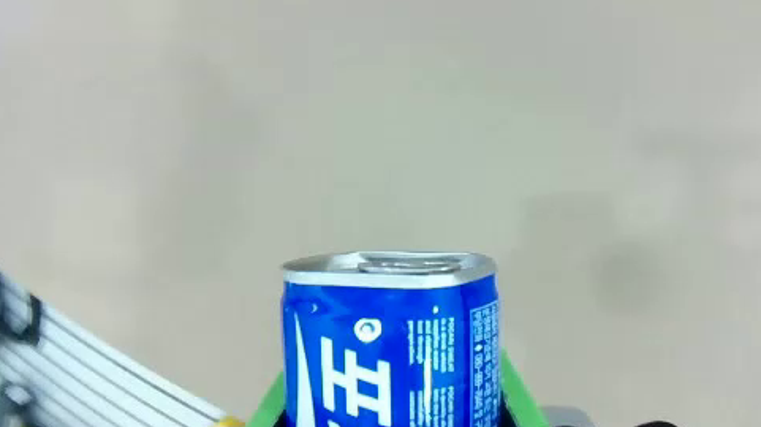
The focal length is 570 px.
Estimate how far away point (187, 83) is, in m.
0.37
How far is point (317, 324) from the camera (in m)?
0.10
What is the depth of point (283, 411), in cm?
11.9
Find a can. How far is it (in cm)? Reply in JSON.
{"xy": [389, 332], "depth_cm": 10.1}
